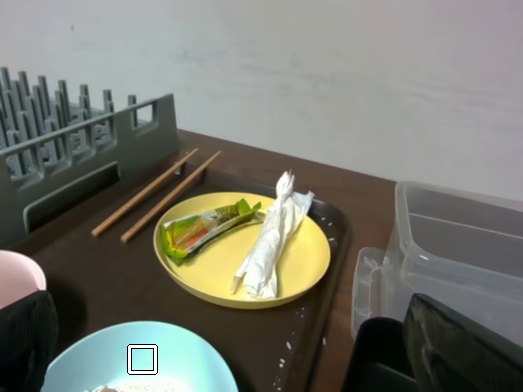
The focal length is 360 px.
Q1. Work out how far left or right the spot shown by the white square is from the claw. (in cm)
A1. Left 5.7 cm.

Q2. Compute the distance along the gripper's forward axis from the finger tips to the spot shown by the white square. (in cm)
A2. ~9.8 cm.

